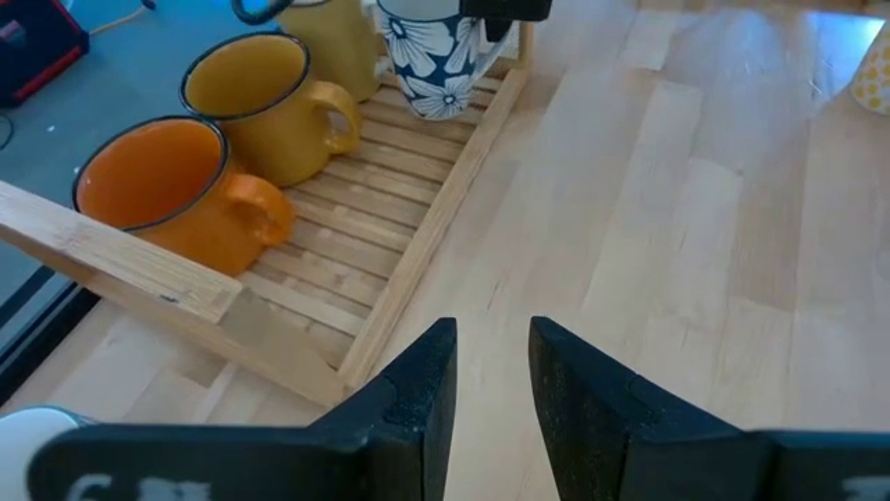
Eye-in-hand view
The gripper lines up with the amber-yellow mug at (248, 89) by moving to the left.
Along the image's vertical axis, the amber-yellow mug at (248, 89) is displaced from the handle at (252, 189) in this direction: up.
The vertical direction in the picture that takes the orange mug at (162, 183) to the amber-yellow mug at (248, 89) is up.
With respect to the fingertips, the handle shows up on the left side of the frame.
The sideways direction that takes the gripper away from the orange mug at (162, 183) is right.
